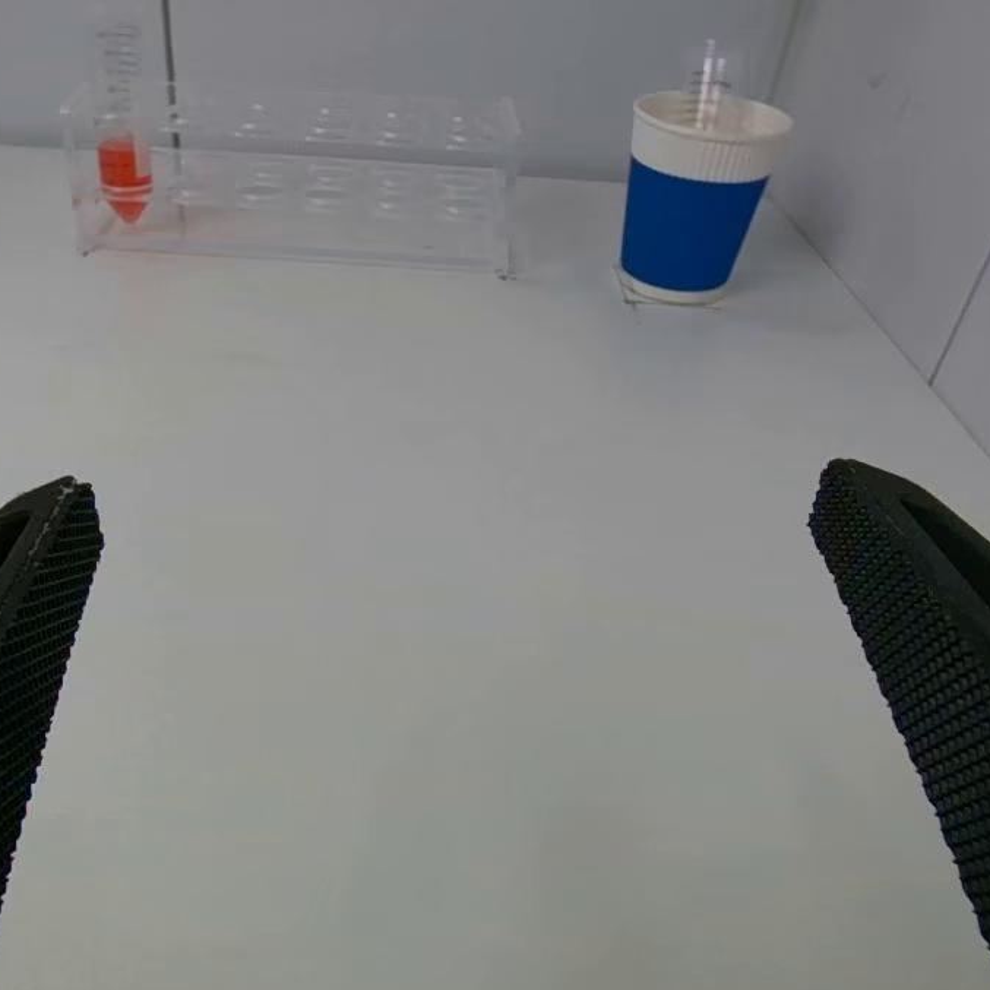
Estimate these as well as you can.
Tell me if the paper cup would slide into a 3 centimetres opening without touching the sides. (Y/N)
N.
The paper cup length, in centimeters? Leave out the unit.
8.8
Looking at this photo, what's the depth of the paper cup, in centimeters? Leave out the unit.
45.2
